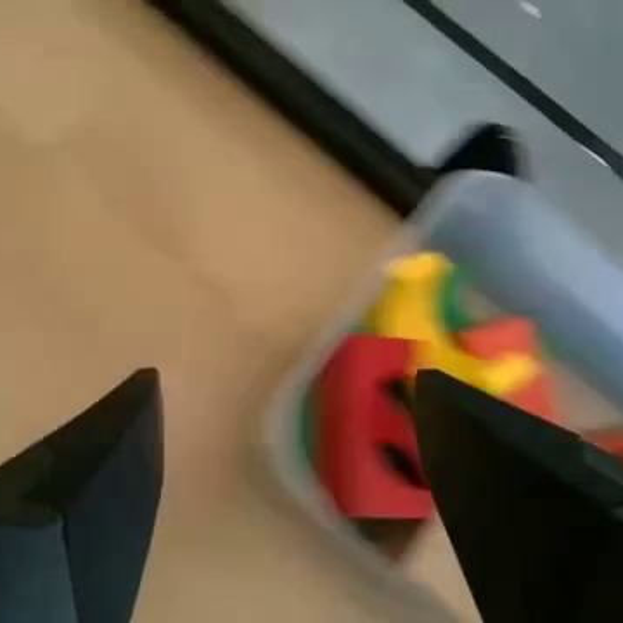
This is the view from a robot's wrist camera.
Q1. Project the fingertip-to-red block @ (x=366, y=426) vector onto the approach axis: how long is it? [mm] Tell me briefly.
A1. Roughly 65 mm.

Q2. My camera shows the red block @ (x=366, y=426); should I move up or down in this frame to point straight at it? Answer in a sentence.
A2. Shift down, then it points at the red block @ (x=366, y=426).

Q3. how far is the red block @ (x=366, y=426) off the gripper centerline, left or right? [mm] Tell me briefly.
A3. Probably 32 mm right.

